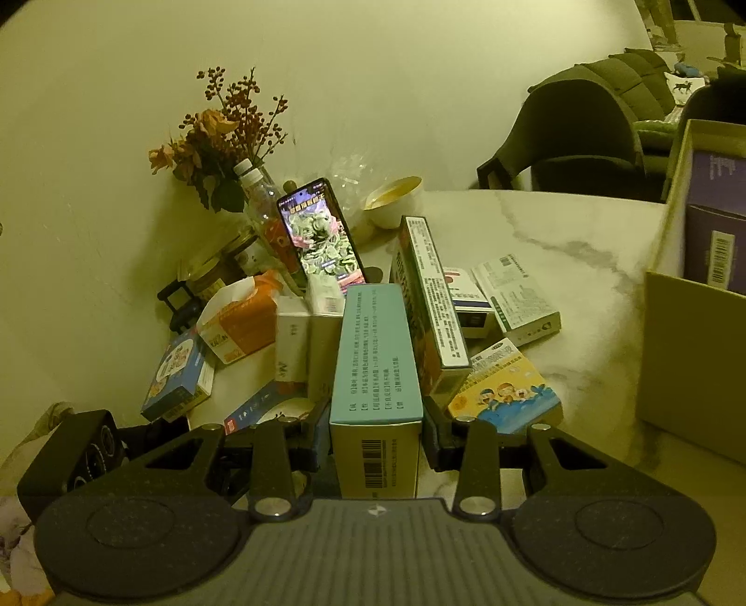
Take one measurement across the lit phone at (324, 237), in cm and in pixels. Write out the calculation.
Real span ≈ 7.4 cm
Opposite edges: (295, 250), (348, 227)
Apparent span = √((348 − 295)² + (250 − 227)²) = 58 px
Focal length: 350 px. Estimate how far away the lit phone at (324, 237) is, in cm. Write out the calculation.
Depth = focal length × real span ÷ apparent span = 350 × 7.4 ÷ 58 = 44.7 cm
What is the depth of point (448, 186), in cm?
94.9
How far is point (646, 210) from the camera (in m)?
0.312
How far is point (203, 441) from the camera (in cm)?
7.5
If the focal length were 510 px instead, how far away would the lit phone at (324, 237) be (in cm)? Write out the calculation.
Depth = focal length × real span ÷ apparent span = 510 × 7.4 ÷ 58 = 65.1 cm
